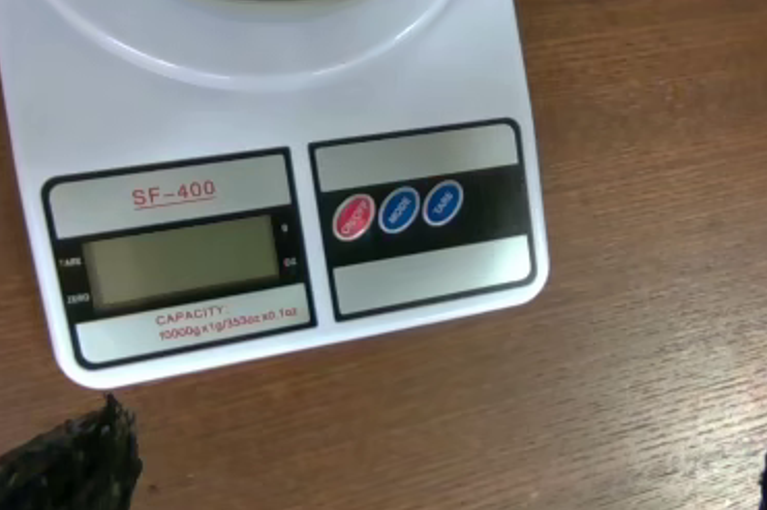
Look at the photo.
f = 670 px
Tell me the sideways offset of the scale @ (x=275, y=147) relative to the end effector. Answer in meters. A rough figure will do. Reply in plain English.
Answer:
I'd say 0.06 meters left.
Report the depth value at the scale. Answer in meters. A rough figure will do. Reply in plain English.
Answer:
Somewhere near 0.20 meters.
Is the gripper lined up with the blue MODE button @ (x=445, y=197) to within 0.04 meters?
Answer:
yes
